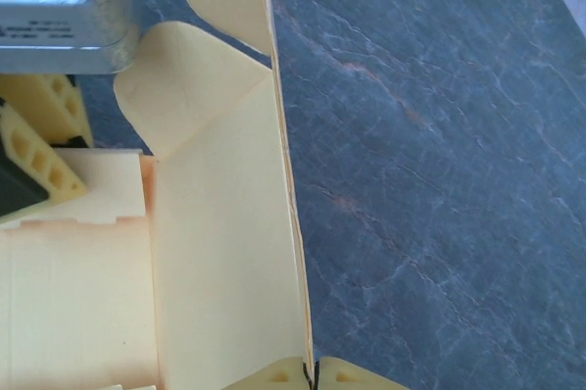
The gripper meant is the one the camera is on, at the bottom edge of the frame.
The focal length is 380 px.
What advance is still needed to bring the fingertips level with the paper box at (138,311)?
approximately 107 millimeters
For alignment with the paper box at (138,311), would you move the gripper left or right?
left
